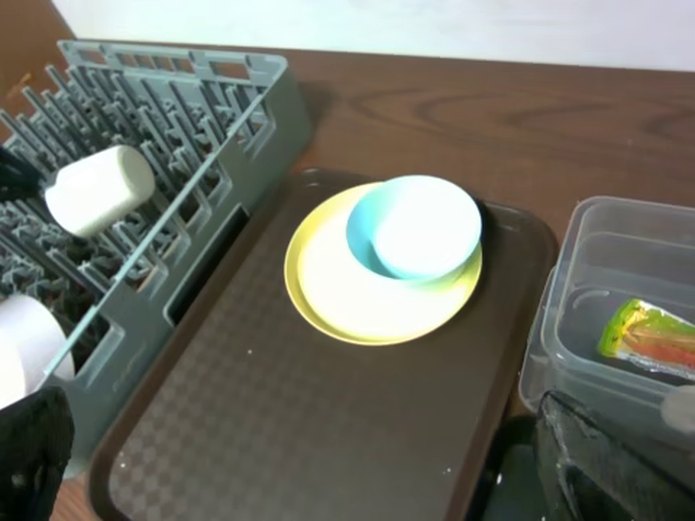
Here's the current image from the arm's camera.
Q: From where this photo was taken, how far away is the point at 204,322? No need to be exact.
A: 47 cm
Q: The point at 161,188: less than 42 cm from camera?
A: no
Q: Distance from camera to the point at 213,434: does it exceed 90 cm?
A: no
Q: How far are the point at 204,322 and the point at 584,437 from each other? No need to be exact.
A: 43 cm
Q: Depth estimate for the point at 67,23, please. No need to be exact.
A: 91 cm
